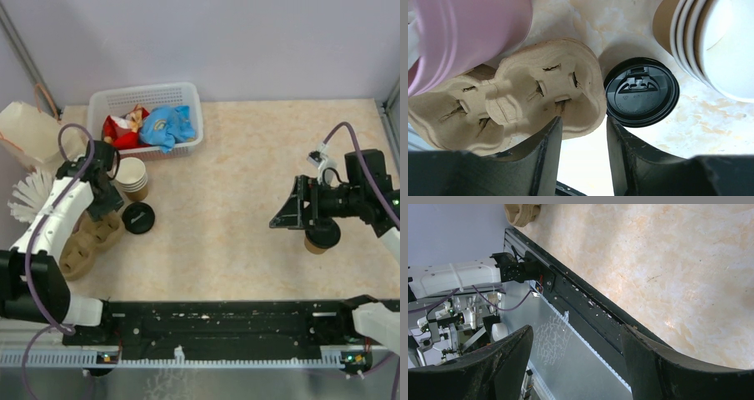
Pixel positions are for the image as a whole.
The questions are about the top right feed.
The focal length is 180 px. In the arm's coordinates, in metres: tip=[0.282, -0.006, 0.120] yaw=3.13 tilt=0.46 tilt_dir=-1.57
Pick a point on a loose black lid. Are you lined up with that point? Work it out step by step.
Loose black lid: pixel (641, 91)
Going straight down, the gripper lands at: (584, 99)
Error right in the image ~ 0.074 m
Error up in the image ~ -0.005 m (measured in the arm's xy plane; from this camera angle, the point appears above the landing spot)
Image right, in the arm's axes = (cos(yaw), sin(yaw)) = (cos(3.13), sin(3.13)) = (-1.000, 0.012)
Image up, in the arm's axes = (-sin(yaw), cos(yaw)) = (-0.012, -1.000)
Move = error right * image right + error up * image up = 0.074 * (-1.000, 0.012) + (-0.005) * (-0.012, -1.000) = (-0.074, 0.006) m
Target = tip + move = (0.282, -0.006) + (-0.074, 0.006) = (0.208, 0.000) m
Length of the move = sqrt((-0.074)**2 + 0.006**2) = 0.074 m
Lined up (within 0.02 m)? 0.074 >= 0.02, so no
